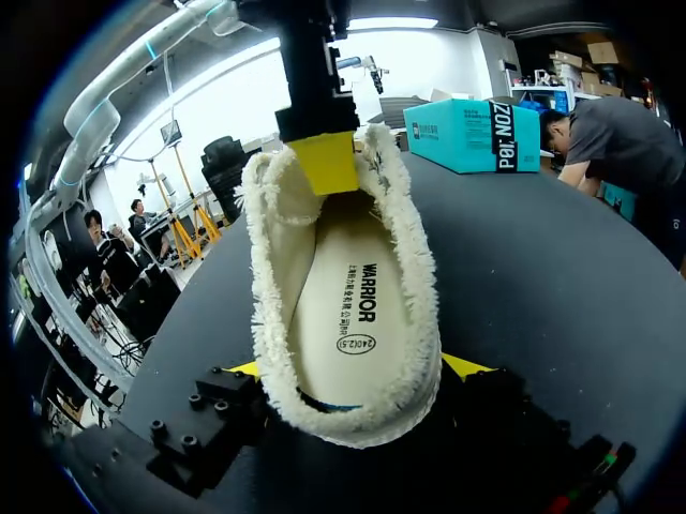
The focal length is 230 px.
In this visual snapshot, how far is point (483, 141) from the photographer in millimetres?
322

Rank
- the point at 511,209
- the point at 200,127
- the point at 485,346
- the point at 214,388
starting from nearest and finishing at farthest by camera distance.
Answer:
the point at 214,388 < the point at 485,346 < the point at 511,209 < the point at 200,127

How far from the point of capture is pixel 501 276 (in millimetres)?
149

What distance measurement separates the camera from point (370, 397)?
7.2cm

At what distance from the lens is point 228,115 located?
7.489 feet

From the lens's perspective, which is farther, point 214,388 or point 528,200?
point 528,200

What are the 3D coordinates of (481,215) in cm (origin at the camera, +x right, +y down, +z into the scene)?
(14.6, -6.6, 22.9)

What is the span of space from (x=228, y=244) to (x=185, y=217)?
10.958 ft

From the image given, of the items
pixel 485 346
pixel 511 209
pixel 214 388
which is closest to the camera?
pixel 214 388

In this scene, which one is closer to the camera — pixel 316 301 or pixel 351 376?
pixel 351 376

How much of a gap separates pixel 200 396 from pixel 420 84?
11.537ft

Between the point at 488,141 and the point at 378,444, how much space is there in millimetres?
469

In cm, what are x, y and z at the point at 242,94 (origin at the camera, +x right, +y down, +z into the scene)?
(-162.5, -252.9, 214.3)

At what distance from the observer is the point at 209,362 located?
134 mm

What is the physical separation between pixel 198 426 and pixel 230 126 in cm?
366.3

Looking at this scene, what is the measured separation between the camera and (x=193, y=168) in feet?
8.39

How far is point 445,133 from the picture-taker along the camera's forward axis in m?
0.36

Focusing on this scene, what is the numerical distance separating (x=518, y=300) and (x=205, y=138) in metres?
3.88

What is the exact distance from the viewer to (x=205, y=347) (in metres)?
0.15

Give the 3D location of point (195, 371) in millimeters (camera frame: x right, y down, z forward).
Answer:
(-124, 76, 128)

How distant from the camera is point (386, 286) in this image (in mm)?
115

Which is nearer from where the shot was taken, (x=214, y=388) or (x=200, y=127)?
(x=214, y=388)

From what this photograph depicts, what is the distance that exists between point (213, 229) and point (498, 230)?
3.18m
